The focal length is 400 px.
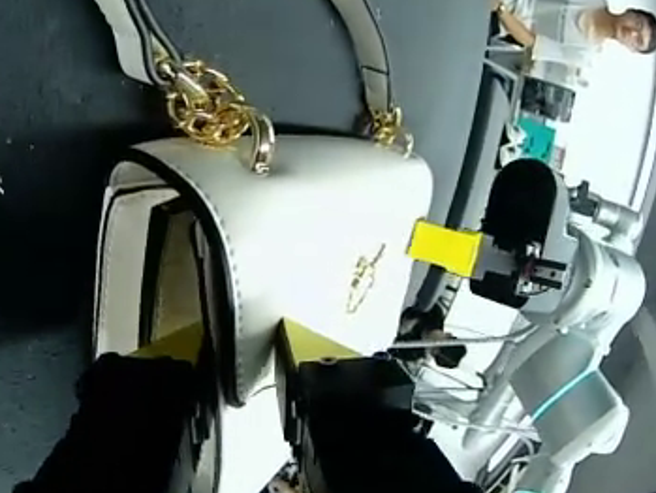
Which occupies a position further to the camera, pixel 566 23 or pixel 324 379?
pixel 566 23

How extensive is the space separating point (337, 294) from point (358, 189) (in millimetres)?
40

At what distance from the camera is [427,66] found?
31.9 cm

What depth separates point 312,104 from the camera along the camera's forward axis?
0.574ft

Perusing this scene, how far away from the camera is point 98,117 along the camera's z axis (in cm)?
8.7

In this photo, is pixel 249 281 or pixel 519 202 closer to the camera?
pixel 249 281

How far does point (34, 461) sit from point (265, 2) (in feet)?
0.653

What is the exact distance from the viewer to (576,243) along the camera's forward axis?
1.007 feet

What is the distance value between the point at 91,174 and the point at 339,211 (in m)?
0.080

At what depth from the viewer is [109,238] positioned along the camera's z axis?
9.9cm

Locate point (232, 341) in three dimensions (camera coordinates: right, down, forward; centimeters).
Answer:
(-2.2, 2.3, 9.0)

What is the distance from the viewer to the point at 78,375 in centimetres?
11.4

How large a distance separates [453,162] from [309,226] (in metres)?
0.548

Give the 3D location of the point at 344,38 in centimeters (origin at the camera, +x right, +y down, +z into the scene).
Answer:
(1.2, -10.2, 17.9)

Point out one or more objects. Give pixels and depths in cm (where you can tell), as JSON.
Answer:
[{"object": "bag", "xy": [303, 224], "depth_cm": 11.3}, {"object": "gold chain", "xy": [211, 102]}]

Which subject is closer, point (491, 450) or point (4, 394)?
point (4, 394)

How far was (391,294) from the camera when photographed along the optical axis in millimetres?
238

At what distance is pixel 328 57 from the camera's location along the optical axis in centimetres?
17.2
